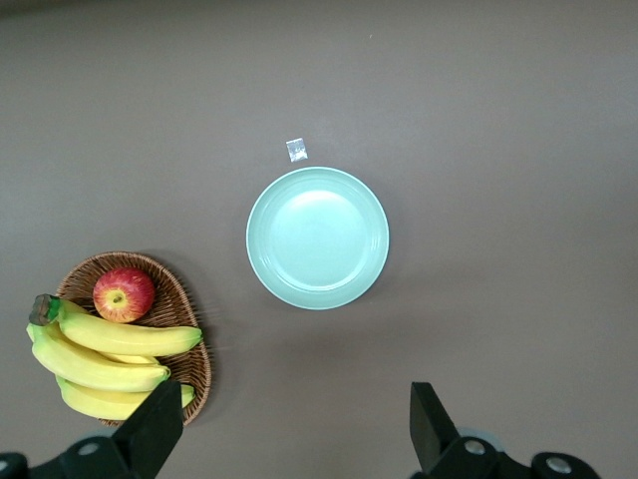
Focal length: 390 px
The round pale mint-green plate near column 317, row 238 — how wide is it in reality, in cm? Around 19.8 centimeters across.
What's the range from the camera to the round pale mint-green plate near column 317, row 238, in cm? Close to 54.7 centimeters.
